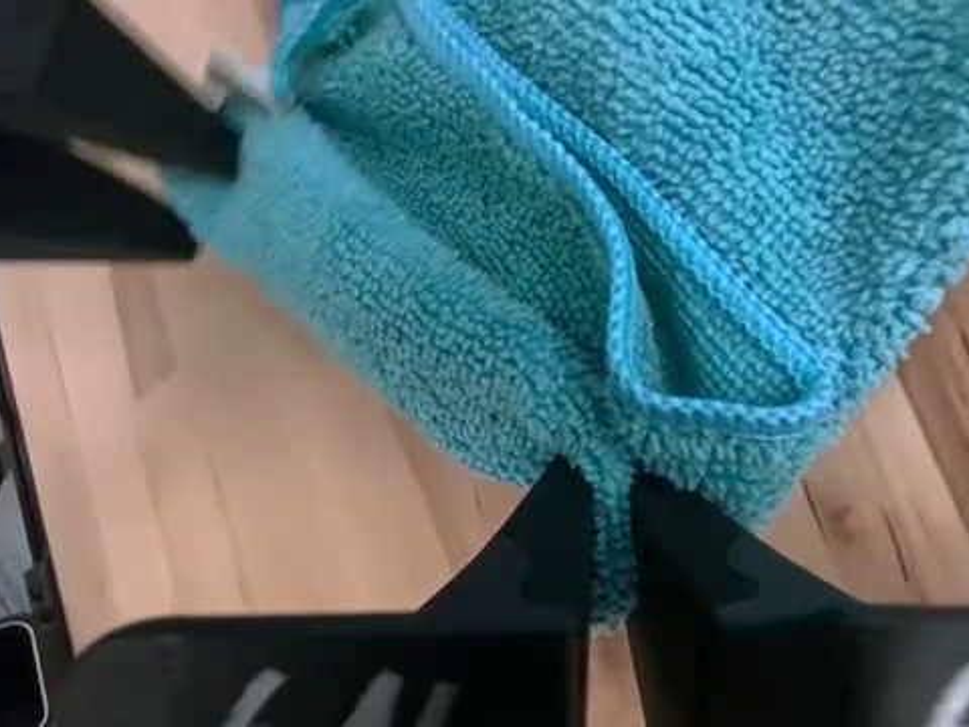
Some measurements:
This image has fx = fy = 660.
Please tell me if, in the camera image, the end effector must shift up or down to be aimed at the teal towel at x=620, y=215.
Up
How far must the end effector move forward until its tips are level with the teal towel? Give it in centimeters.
1.4 cm
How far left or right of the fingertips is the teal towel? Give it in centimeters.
Right by 0.3 cm
